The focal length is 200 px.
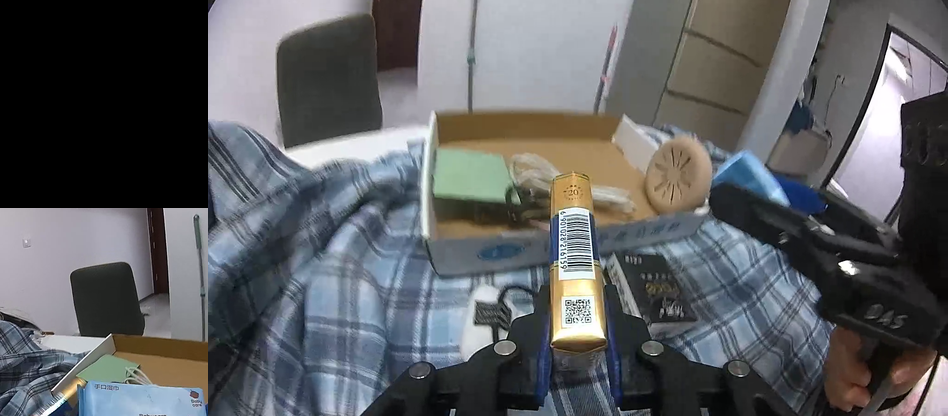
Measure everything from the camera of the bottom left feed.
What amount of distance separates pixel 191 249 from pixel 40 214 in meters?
1.59

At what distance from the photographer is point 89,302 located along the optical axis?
111.3 centimetres

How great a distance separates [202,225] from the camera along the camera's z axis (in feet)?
3.56

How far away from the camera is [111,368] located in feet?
1.02

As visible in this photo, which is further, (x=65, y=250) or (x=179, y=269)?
(x=65, y=250)

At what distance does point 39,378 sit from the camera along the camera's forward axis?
1.023ft

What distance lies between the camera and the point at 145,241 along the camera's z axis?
12.742 feet

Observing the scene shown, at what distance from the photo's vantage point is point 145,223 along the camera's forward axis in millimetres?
3847

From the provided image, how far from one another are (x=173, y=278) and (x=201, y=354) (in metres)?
1.10

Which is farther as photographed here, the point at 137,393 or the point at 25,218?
the point at 25,218

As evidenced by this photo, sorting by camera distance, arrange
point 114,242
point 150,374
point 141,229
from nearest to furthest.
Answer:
point 150,374 < point 114,242 < point 141,229

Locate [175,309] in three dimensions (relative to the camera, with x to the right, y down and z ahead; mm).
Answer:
(517, -30, 1363)

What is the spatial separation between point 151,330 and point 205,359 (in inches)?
88.47

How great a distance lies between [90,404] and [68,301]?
2.29 meters

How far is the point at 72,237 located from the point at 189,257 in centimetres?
156.5

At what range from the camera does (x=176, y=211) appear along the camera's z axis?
115.9cm

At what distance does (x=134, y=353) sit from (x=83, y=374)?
0.12m

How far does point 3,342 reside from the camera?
1.160ft

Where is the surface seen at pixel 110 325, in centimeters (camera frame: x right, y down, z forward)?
(3.7, 8.2, 116.4)

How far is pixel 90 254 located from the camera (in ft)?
8.51

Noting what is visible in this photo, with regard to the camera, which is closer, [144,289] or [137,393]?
[137,393]

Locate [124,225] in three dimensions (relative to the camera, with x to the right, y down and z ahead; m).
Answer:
(0.289, -1.553, 3.209)

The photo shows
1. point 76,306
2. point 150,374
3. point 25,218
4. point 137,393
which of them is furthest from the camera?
point 25,218
